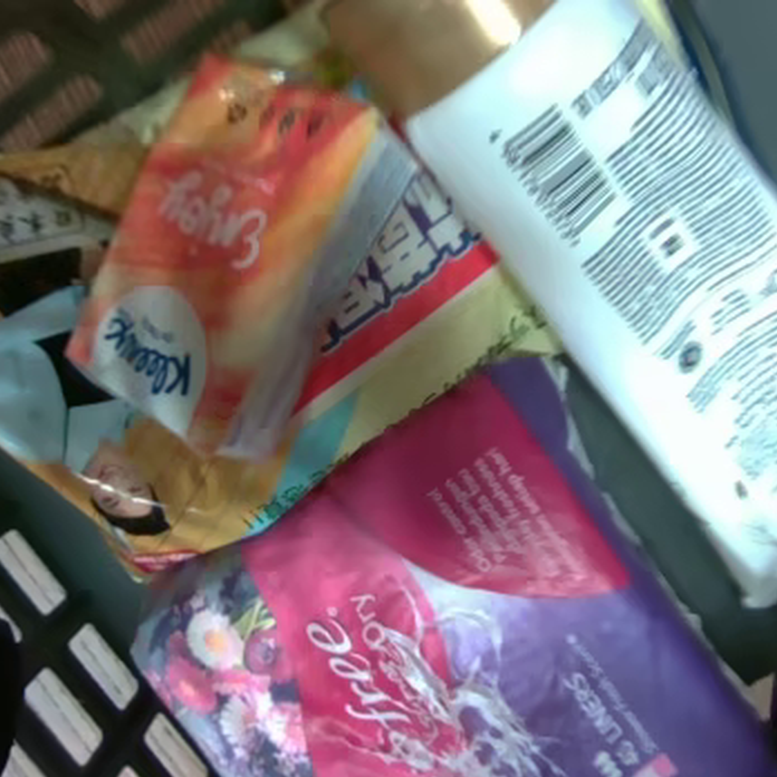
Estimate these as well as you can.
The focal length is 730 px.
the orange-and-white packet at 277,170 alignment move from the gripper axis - left by 2.1 centimetres; up by 5.0 centimetres
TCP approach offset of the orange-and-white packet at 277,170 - 8.0 centimetres
